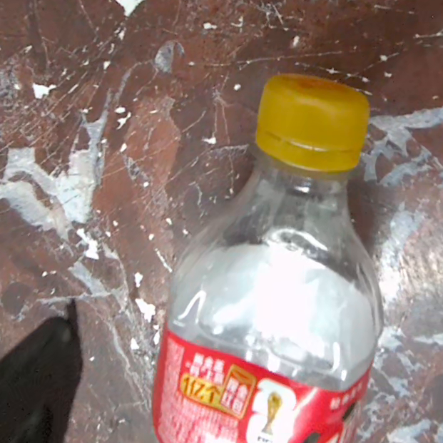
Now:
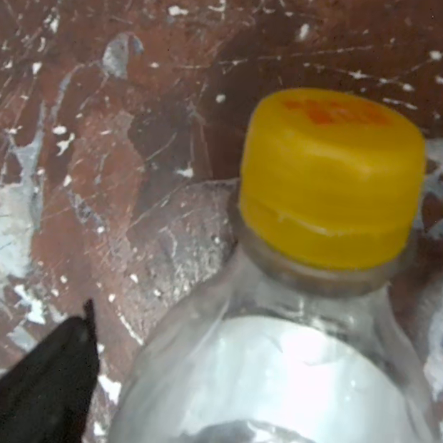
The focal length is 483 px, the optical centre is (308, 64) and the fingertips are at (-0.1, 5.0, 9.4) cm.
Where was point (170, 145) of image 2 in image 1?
[200, 121]
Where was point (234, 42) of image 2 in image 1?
[248, 48]
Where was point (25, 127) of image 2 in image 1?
[94, 108]
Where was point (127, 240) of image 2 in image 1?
[165, 191]
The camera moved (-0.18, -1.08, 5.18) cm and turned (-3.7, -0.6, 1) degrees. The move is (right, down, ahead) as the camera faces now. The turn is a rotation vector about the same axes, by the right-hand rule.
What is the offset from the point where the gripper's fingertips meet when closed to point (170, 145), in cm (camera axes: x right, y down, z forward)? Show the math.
Match in image 1: (200, 121)
Lens distortion: small
Without the rotation = (200, 121) rotated by (3.7, 0.6, -1) degrees = (207, 91)
Parallax in y = 91 - 145 = -54 px
Pixels from centre = 91 - 64 = 27 px
Depth = (focal length × move down - pixels from centre × move ahead) / parallax = (483 × (-1.08) - 27 × 5.18) / (-54) = (-521.64 - 139.86) / (-54) = -661.5 / (-54) = 12.2 cm
Right of the camera ≈ -3.5 cm
Down from the camera ≈ 1.9 cm
Offset = (right, down, depth) - fingertips = (-3.5, 1.9, 12.2) - (-0.1, 5.0, 9.4) = (-3.4, -3.1, 2.8) cm
Between the fingers? no
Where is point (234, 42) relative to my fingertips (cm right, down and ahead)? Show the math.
Match in image 1: (248, 48)
Lens distortion: small
Without the rotation = (248, 48) rotated by (3.7, 0.6, -1) degrees = (252, 18)
Parallax in y = 18 - 42 = -24 px
Pixels from centre = 18 - 64 = -46 px
Depth = (focal length × move down - pixels from centre × move ahead) / parallax = (483 × (-1.08) - (-46) × 5.18) / (-24) = (-521.64 - (-238.28)) / (-24) = -283.36 / (-24) = 11.8 cm
Right of the camera = (x - centre x) × depth / focal length = (234 - 308) × 11.8 / 483 = -1.8 cm
Down from the camera = (y - centre y) × depth / focal length = (42 - 64) × 11.8 / 483 = -0.5 cm
Offset = (right, down, depth) - fingertips = (-1.8, -0.5, 11.8) - (-0.1, 5.0, 9.4) = (-1.7, -5.5, 2.4) cm
Between the fingers? no
